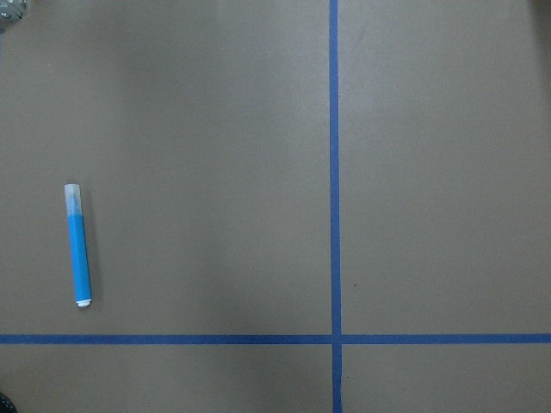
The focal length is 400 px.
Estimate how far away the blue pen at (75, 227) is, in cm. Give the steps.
Physical size ≈ 13.3 cm
Endpoints: (71, 184), (84, 306)
Apparent size = √((84 - 71)² + (306 - 184)²) = 123 px
Distance = focal length · physical size / apparent size = 400 · 13.3 / 123 = 43.3 cm
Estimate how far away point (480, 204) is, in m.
0.438
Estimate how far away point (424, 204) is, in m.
0.439
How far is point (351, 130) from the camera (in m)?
0.451
